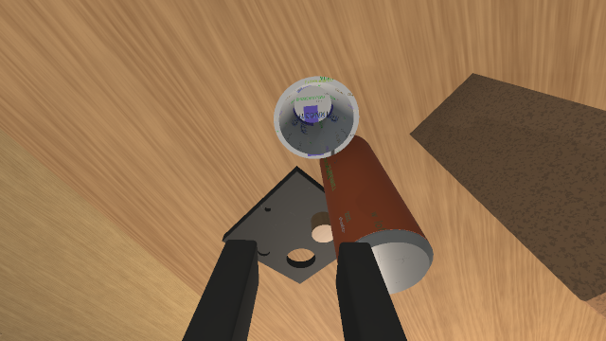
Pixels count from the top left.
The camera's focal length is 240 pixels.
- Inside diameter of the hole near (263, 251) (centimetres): 1.5 cm
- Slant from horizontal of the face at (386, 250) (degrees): 0 degrees
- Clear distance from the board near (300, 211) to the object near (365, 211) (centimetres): 1.4 cm
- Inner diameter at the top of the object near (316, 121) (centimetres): 5.5 cm
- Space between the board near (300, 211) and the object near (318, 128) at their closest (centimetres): 4.2 cm
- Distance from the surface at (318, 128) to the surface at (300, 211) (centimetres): 10.0 cm
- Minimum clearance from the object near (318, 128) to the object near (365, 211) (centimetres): 0.6 cm
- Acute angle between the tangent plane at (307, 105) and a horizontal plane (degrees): 0 degrees
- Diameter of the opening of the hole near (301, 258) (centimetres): 3.7 cm
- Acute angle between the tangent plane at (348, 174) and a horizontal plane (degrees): 90 degrees
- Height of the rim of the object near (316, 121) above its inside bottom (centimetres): 4.2 cm
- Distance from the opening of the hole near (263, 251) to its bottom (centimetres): 0.3 cm
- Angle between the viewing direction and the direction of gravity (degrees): 31 degrees
